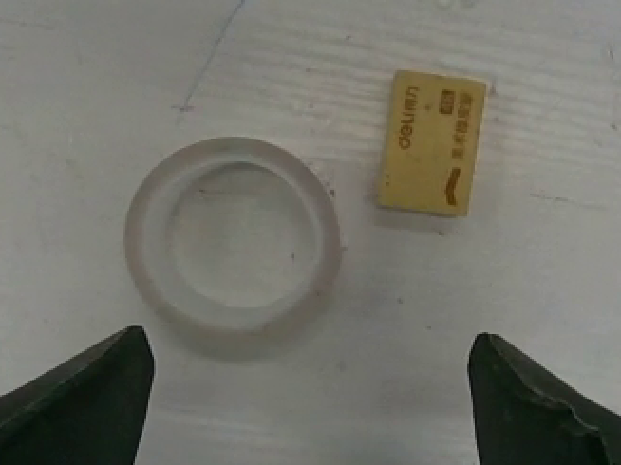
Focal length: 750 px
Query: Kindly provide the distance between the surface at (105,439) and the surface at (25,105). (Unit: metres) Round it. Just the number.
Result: 0.11
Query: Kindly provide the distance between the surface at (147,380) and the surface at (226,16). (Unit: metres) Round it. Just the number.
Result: 0.09
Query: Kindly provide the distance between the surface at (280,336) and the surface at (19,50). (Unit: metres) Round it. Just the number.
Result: 0.10
